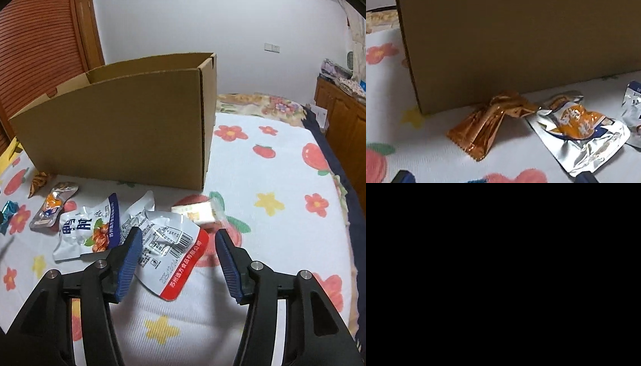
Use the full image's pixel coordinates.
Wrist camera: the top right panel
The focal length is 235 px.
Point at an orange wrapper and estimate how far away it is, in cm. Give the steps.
Position in the image: (490, 123)
Endpoints: (461, 148), (520, 95)
Span in pixels = √((520 - 461)² + (148 - 95)²) = 79 px
True span ≈ 6.3 cm
Depth = focal length × true span / span in pixels = 235 × 6.3 / 79 = 18.7 cm
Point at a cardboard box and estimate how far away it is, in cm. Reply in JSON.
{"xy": [529, 29], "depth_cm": 17.1}
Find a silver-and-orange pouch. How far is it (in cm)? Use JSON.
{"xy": [582, 136], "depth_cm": 17.4}
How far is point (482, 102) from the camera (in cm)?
21.1
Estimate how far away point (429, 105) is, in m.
0.193
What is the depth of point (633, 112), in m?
0.192
